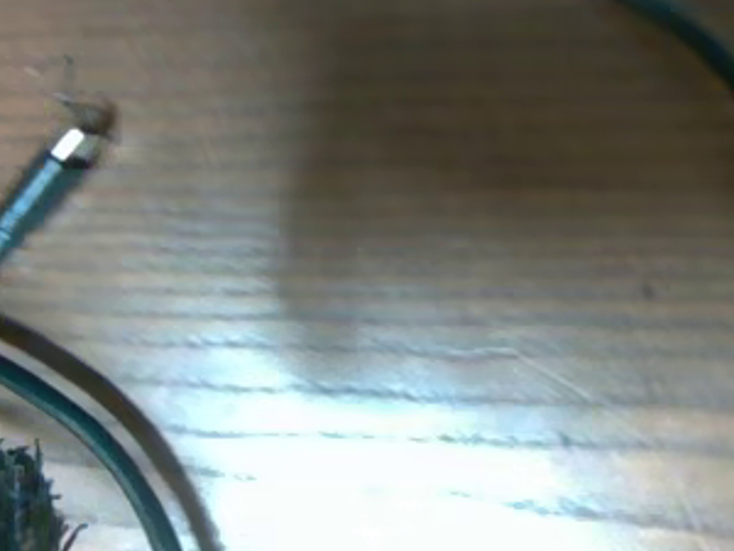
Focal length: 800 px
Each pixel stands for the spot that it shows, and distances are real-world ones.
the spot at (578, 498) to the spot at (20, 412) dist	11.2 cm
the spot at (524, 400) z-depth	15.3 cm
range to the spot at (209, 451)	16.3 cm
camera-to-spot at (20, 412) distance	16.8 cm
